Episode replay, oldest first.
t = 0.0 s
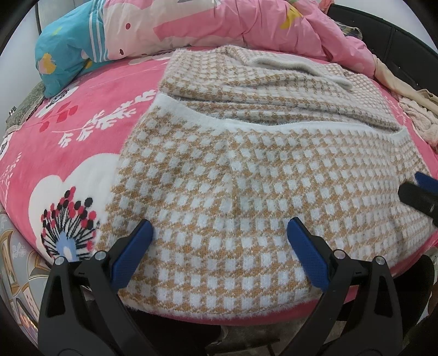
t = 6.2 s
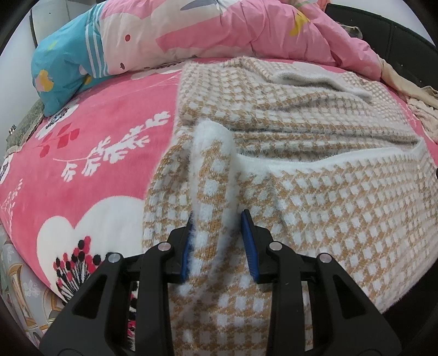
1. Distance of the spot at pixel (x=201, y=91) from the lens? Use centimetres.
That's 16.0 centimetres.
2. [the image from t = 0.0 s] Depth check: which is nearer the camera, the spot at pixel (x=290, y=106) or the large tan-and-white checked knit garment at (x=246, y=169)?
The large tan-and-white checked knit garment at (x=246, y=169), by the look of it.
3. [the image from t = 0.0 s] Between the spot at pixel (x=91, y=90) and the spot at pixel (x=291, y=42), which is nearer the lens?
Pretty sure it's the spot at pixel (x=91, y=90).
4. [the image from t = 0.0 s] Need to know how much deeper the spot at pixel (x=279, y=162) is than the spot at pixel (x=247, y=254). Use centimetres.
Looks like 2.8 centimetres.
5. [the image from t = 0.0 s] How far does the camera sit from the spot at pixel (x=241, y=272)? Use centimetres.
Close to 9.2 centimetres.
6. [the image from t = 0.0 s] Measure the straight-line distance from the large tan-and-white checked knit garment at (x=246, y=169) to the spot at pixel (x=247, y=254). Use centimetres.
Estimated: 5.9 centimetres.
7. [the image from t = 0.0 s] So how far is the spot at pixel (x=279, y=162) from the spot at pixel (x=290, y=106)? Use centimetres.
The distance is about 7.5 centimetres.
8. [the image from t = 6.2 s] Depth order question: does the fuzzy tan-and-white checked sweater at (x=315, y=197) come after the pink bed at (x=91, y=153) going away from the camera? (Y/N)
N.
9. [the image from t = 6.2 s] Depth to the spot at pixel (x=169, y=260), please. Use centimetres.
Roughly 7.0 centimetres from the viewpoint.
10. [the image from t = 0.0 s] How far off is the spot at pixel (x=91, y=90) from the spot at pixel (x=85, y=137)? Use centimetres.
roughly 22.5 centimetres
